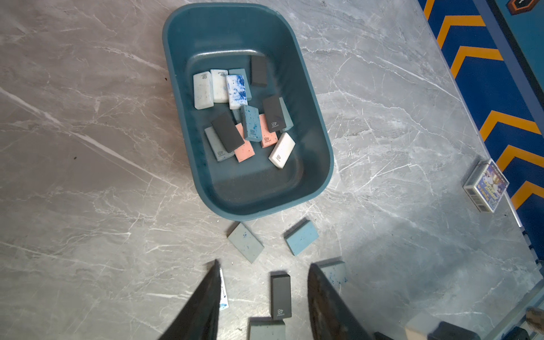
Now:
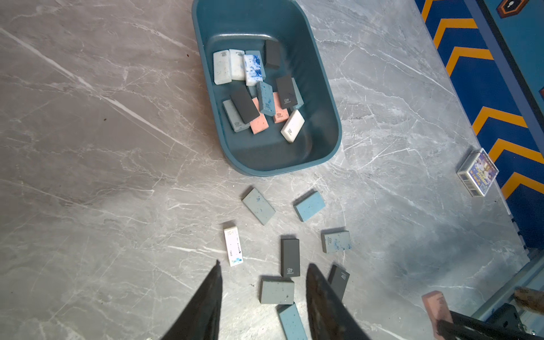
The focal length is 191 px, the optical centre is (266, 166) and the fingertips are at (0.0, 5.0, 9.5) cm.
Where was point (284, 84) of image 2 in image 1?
[271, 106]
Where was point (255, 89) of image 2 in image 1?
[239, 113]
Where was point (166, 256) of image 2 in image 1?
[145, 305]
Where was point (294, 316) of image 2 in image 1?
out of view
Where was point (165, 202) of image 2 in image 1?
[143, 245]
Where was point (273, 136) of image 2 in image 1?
[261, 162]
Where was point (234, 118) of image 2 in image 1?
[217, 147]
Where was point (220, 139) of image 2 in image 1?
[194, 177]
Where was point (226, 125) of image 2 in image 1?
[209, 154]
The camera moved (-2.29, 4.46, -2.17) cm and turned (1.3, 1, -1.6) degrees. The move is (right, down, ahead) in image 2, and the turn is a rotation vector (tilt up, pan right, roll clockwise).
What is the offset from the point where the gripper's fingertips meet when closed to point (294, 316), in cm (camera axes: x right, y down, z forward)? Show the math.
In image 1: out of view, so can't triangulate
Depth ≈ 24.5 cm
Right of the camera ≈ 3.7 cm
Down from the camera ≈ 18.0 cm
From the fingertips = (right, down, depth) − fingertips = (3.7, 18.0, 24.5) − (0.0, 5.0, 9.5) = (3.7, 13.0, 15.0) cm
Would the fingertips close on that exact spot? no
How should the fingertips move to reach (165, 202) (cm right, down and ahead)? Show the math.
In image 1: (143, 245)
Lens distortion: small
With the camera's turn undone = (143, 245) rotated by (-1.3, -1, 1.6) degrees = (135, 247)
Shift in y = 247 − 202 = 45 px
Pixels from centre = 247 − 166 = 81 px
Depth = (focal length × move down − pixels from centre × move ahead) ÷ shift = (191 × 4.46 − 81 × (-2.17)) ÷ 45 = (851.86 − (-175.77)) ÷ 45 = 1027.63 ÷ 45 = 22.8 cm
Right of the camera ≈ -11.9 cm
Down from the camera ≈ 4.0 cm
From the fingertips = (right, down, depth) − fingertips = (-11.9, 4.0, 22.8) − (0.0, 5.0, 9.5) = (-11.9, -1.0, 13.3) cm
Would the fingertips close on that exact spot? no
